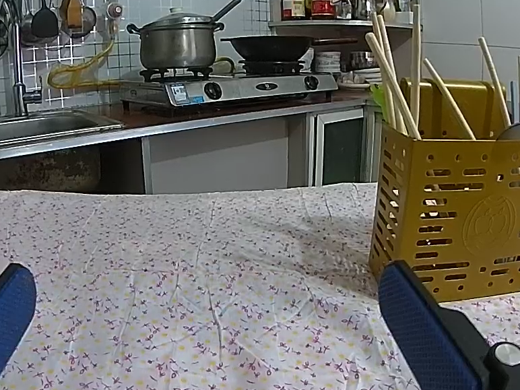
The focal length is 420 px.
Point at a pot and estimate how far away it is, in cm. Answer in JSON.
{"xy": [172, 42], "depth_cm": 123.3}
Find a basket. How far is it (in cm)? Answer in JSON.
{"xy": [468, 211], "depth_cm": 25.2}
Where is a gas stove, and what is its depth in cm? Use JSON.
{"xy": [217, 90], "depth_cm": 119.2}
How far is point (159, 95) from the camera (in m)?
1.149
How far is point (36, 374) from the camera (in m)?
0.210
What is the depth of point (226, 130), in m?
1.207
